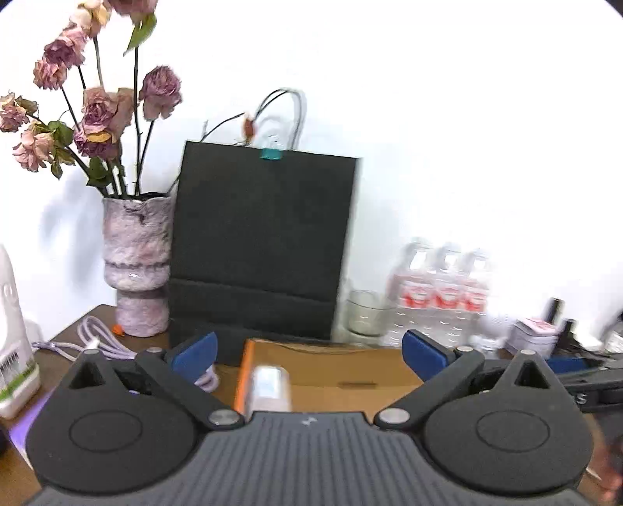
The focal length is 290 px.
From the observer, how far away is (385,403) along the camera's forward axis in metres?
0.373

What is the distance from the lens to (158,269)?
41.5 centimetres

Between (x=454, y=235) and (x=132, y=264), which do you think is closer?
(x=132, y=264)

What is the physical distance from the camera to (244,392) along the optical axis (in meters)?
0.269

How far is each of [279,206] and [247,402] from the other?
24.5 centimetres

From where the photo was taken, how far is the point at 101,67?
39.3 cm

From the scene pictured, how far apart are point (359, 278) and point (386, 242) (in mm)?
80

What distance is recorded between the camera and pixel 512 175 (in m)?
0.459

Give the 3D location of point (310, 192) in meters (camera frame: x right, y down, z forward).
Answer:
(0.000, -0.091, 0.376)

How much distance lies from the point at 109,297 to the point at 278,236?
439mm

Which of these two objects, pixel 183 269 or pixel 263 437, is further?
pixel 183 269

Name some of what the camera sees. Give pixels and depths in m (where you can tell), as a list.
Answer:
- glass [364,313]
- purple cable [94,339]
- pale wrapped packet [271,389]: 0.293 m
- black paper bag [261,241]: 0.388 m
- open cardboard box [351,374]: 0.395 m

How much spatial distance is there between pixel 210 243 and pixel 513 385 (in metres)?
0.382

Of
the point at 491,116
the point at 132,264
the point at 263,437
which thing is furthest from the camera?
the point at 491,116

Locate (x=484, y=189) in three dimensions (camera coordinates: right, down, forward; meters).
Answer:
(0.329, -0.136, 0.469)

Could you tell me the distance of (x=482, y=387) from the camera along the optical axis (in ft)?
0.260

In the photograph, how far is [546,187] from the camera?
18.16 inches

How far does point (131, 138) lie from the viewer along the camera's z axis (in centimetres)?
43.7
